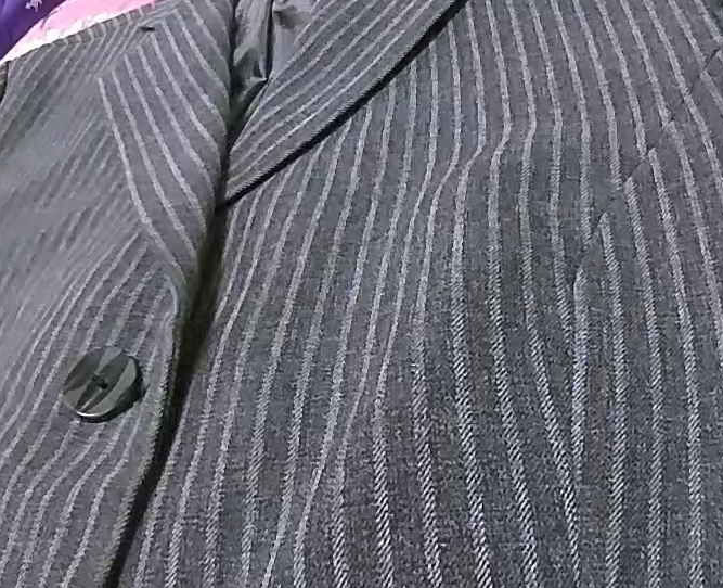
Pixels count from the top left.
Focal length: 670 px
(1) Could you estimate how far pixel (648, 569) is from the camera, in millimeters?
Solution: 95 mm
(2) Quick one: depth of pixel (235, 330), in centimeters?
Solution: 16.7 cm
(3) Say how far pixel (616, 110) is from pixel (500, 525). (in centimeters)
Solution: 12.7 cm
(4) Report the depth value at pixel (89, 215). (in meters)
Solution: 0.245 m
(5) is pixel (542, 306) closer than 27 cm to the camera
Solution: Yes
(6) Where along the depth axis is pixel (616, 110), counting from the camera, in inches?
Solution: 7.0 in
